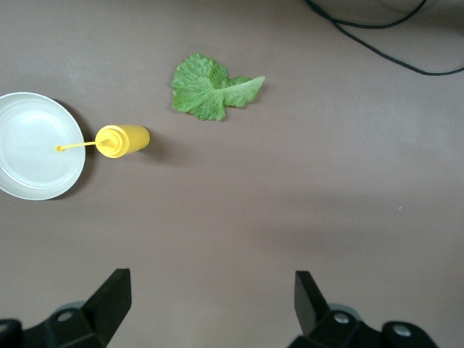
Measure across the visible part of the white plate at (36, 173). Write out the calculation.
Actual size ≈ 19.4 cm
Opposite edges: (42, 96), (42, 199)
Apparent size = 199 - 96 = 103 px
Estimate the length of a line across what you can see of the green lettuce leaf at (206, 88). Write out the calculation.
Actual size ≈ 14.2 cm
Opposite edges: (173, 77), (245, 102)
Apparent size = sqrt((245 - 173)^2 + (102 - 77)^2) = 76 px
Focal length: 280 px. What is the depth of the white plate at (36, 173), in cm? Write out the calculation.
Distance = focal length * actual size / apparent size = 280 * 19.4 / 103 = 52.7 cm
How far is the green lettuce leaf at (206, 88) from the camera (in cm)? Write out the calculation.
Distance = focal length * actual size / apparent size = 280 * 14.2 / 76 = 52.3 cm
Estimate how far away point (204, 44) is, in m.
0.52
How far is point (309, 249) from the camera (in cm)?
59.7
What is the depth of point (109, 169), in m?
0.55
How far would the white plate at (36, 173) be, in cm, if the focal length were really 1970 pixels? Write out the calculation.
Distance = focal length * actual size / apparent size = 1970 * 19.4 / 103 = 371.0 cm
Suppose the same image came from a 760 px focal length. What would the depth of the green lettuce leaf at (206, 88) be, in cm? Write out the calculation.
Distance = focal length * actual size / apparent size = 760 * 14.2 / 76 = 142.0 cm
